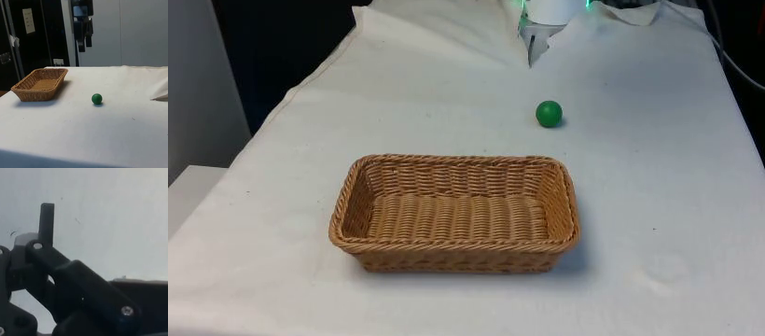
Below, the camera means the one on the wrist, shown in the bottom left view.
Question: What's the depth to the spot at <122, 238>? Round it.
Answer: 53 centimetres

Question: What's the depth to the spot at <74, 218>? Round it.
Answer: 51 centimetres

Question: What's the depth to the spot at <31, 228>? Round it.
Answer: 52 centimetres

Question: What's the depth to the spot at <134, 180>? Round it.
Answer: 48 centimetres

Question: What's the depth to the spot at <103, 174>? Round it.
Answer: 48 centimetres

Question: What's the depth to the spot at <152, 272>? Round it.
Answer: 56 centimetres

